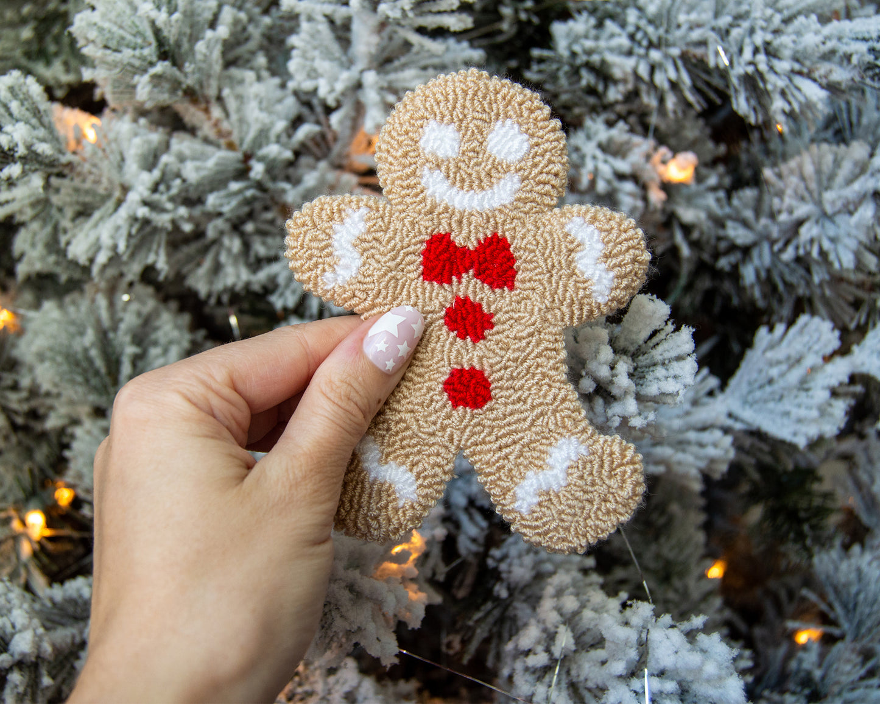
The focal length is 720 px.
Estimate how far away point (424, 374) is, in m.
0.201
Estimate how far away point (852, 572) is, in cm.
25.9
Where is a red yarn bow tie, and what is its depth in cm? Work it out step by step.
Location: (468, 259)
Endpoints: (421, 257), (514, 264)
Apparent size = √((514 - 421)² + (264 - 257)²) = 93 px
Physical size ≈ 2.6 cm
Distance from the camera = focal length × physical size / apparent size = 720 × 2.6 / 93 = 20.1 cm
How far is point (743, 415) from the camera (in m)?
0.257
